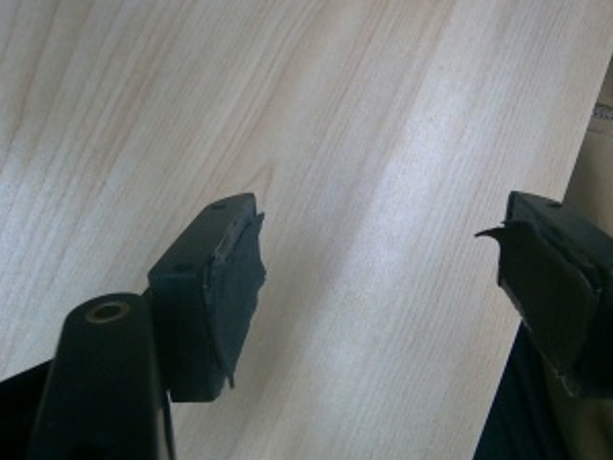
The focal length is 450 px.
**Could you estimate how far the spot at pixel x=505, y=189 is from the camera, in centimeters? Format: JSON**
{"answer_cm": 18.8}

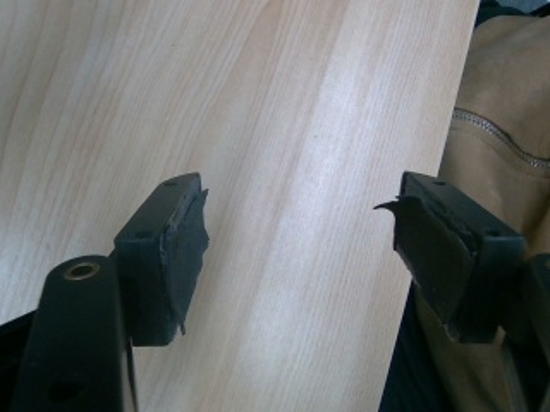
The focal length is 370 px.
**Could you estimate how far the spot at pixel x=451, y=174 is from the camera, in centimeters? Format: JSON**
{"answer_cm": 22.3}

